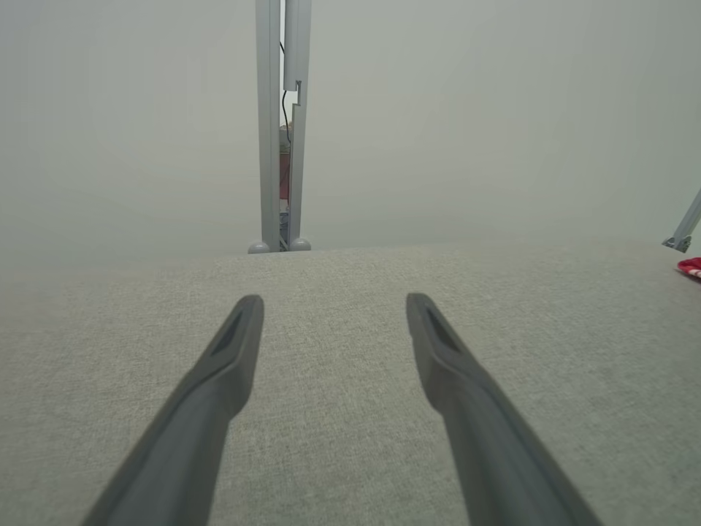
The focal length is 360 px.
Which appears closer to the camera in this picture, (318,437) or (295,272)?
(318,437)

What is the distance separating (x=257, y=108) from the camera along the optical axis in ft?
1.71

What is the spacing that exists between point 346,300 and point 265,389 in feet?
0.34

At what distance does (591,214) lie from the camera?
81.4 cm

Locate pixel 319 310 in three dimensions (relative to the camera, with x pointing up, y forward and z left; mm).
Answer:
(-35, 267, 23)

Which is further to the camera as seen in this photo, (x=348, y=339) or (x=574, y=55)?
(x=574, y=55)

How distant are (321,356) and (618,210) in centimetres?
88.9

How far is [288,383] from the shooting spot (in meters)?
0.20

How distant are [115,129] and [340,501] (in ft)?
1.76

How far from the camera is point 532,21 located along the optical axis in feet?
1.85

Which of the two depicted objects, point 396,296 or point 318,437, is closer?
point 318,437

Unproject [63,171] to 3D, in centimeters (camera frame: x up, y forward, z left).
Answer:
(12.8, 48.3, 40.2)

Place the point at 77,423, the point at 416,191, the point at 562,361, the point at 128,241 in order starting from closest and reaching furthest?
1. the point at 77,423
2. the point at 562,361
3. the point at 128,241
4. the point at 416,191

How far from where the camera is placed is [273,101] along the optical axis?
1.716ft

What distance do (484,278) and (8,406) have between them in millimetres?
342

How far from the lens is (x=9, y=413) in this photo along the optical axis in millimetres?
168

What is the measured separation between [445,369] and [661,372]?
0.25m

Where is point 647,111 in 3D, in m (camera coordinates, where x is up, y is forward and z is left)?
(0.301, 0.706, -0.590)

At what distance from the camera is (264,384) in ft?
0.65

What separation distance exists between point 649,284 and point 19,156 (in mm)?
770

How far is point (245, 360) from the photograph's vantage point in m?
0.08

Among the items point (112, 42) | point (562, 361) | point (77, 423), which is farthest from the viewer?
point (112, 42)

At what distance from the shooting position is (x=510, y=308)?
0.951ft
